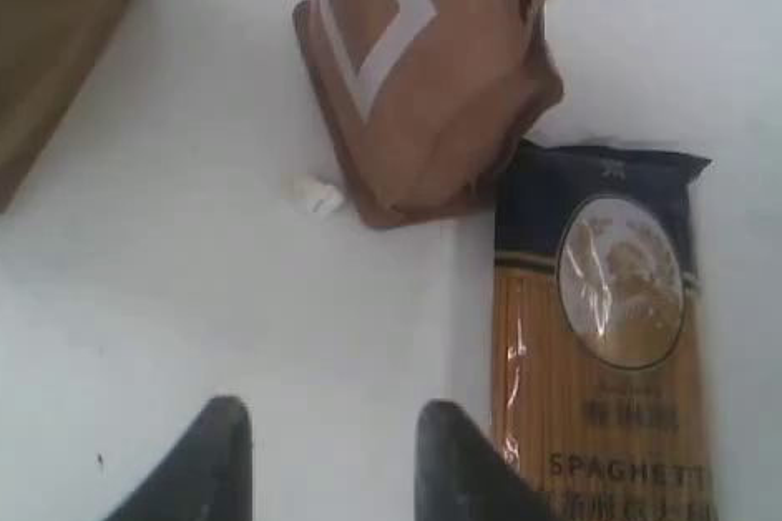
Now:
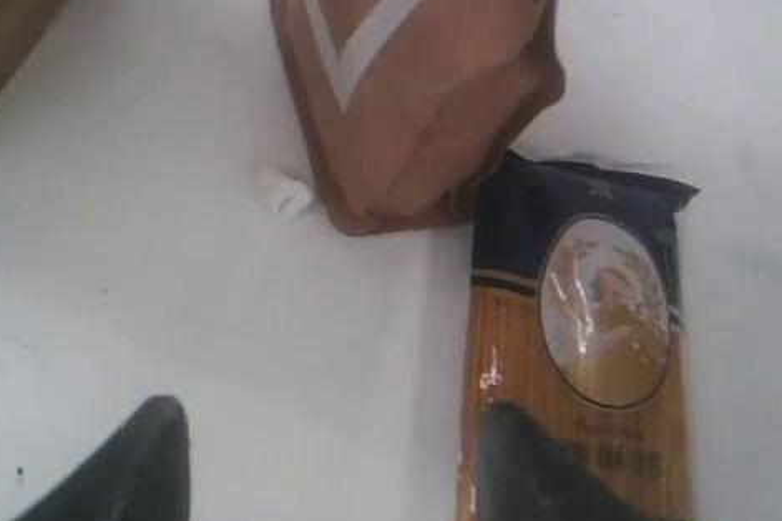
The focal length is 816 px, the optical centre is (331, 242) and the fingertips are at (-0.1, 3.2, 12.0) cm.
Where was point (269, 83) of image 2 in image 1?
[298, 96]
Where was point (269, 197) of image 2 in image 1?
[303, 202]
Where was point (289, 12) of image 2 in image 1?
[312, 31]
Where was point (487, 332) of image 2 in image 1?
[510, 309]
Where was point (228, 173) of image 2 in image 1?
[265, 182]
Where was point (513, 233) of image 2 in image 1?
[531, 216]
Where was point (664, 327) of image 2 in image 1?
[679, 292]
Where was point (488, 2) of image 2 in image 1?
[485, 24]
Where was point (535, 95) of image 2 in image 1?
[536, 100]
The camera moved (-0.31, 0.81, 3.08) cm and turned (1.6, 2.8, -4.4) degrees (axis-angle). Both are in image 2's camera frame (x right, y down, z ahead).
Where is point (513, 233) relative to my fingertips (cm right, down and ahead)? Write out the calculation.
Match in image 1: (531, 216)
Lens distortion: small
With the camera's turn undone = (531, 216) rotated by (-1.6, -2.8, 4.4) degrees = (490, 253)
Disparity in x = 490 - 513 = -23 px
Pixels from centre = 490 - 331 = 159 px
Depth = (focal length * move right - pixels from centre * move ahead) / disparity = (816 * (-0.31) - 159 * 3.08) / (-23) = (-252.96 - 489.72) / (-23) = -742.68 / (-23) = 32.3 cm
Right of the camera = (x - centre x) * depth / focal length = (513 - 331) * 32.3 / 816 = 7.2 cm
Down from the camera = (y - centre y) * depth / focal length = (233 - 242) * 32.3 / 816 = -0.4 cm
From the fingertips = (right, down, depth) - fingertips = (7.2, -0.4, 32.3) - (-0.1, 3.2, 12.0) = (7.3, -3.6, 20.3) cm
Between the fingers? no
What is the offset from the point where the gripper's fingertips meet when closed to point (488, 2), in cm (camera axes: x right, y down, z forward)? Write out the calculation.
Match in image 1: (485, 24)
Lens distortion: small
With the camera's turn undone = (485, 24) rotated by (-1.6, -2.8, 4.4) degrees = (458, 61)
Disparity in y = 61 - 2 = 59 px
Pixels from centre = 61 - 242 = -181 px
Depth = (focal length * move down - pixels from centre * move ahead) / disparity = (816 * 0.81 - (-181) * 3.08) / 59 = (660.96 - (-557.48)) / 59 = 1218.44 / 59 = 20.7 cm
Right of the camera = (x - centre x) * depth / focal length = (488 - 331) * 20.7 / 816 = 4.0 cm
Down from the camera = (y - centre y) * depth / focal length = (2 - 242) * 20.7 / 816 = -6.1 cm
From the fingertips = (right, down, depth) - fingertips = (4.0, -6.1, 20.7) - (-0.1, 3.2, 12.0) = (4.1, -9.3, 8.7) cm
Between the fingers? no
